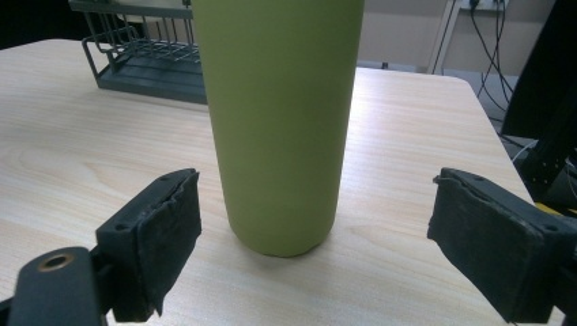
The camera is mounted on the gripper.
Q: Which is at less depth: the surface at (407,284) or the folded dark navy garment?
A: not in frame
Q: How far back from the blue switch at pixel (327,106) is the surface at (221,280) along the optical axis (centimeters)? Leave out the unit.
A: not visible
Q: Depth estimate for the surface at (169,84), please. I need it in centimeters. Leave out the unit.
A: 36.6
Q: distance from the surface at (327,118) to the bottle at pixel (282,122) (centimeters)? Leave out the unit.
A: 2.0
